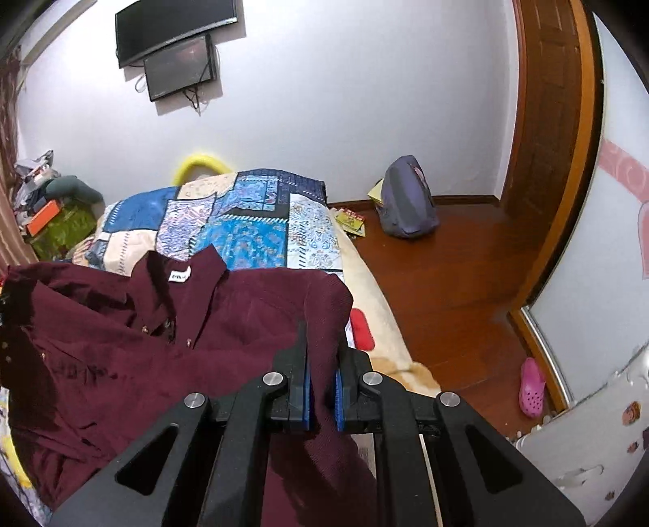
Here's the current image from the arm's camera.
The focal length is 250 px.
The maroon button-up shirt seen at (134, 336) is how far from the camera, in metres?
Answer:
0.206 m.
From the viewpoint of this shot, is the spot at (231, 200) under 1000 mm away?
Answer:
Yes.
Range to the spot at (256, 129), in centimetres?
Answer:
114.2 cm.
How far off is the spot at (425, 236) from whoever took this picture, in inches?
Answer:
51.5 in.
